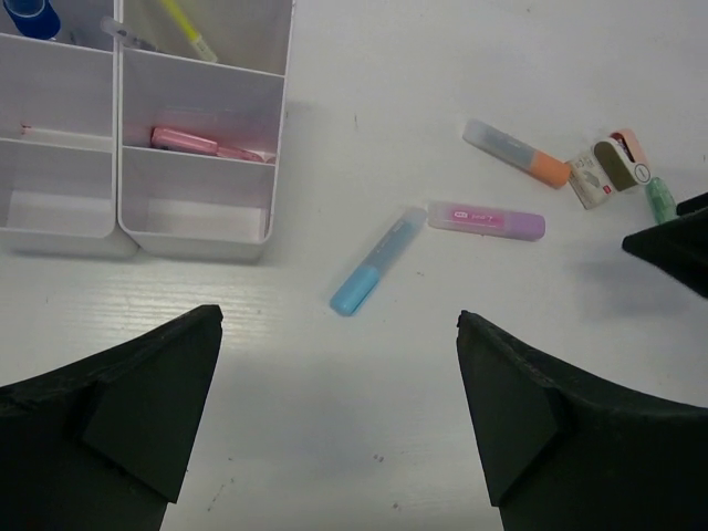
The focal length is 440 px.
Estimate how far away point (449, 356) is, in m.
0.39
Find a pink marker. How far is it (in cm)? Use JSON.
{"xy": [487, 219], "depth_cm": 40.4}
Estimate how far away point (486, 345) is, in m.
0.12
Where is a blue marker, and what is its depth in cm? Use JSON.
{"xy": [376, 262], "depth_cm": 36.9}
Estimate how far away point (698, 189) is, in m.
0.51
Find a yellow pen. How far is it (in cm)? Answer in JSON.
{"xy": [189, 29], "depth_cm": 27.3}
